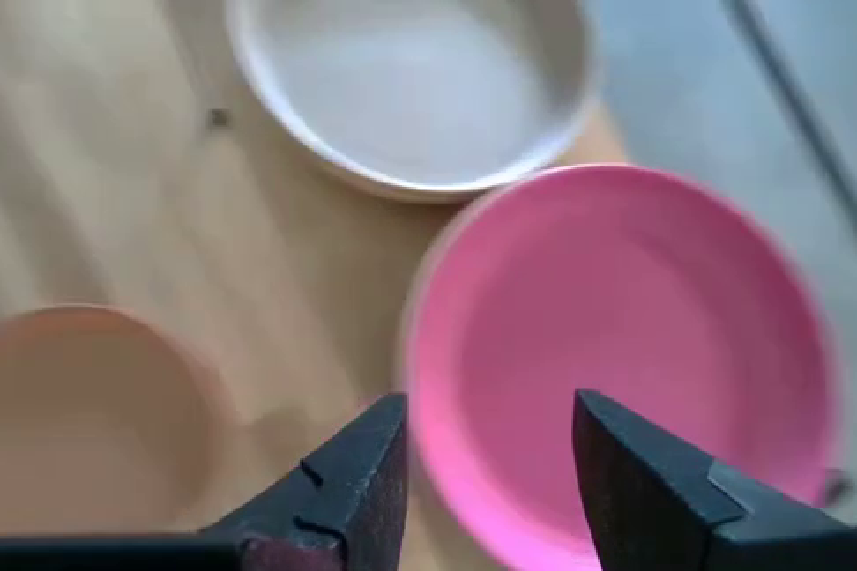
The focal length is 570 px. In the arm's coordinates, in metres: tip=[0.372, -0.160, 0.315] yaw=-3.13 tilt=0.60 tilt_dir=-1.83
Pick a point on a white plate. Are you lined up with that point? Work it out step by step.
White plate: pixel (427, 90)
Spot straight below the gripper: (376, 436)
Error right in the picture ≈ 0.011 m
Error up in the picture ≈ 0.183 m
Picture right, in the arm's axes = (cos(yaw), sin(yaw)) = (cos(-3.13), sin(-3.13)) = (-1.000, -0.012)
Picture up, in the arm's axes = (-sin(yaw), cos(yaw)) = (0.012, -1.000)
Move = error right * picture right + error up * picture up = 0.011 * (-1.000, -0.012) + 0.183 * (0.012, -1.000) = (-0.009, -0.183) m
Goal = tip + move = (0.372, -0.160) + (-0.009, -0.183) = (0.363, -0.343) m
Distance to move = sqrt((-0.009)^2 + (-0.183)^2) = 0.183 m
Lined up (within 0.02 m)? 0.183 >= 0.02, so no
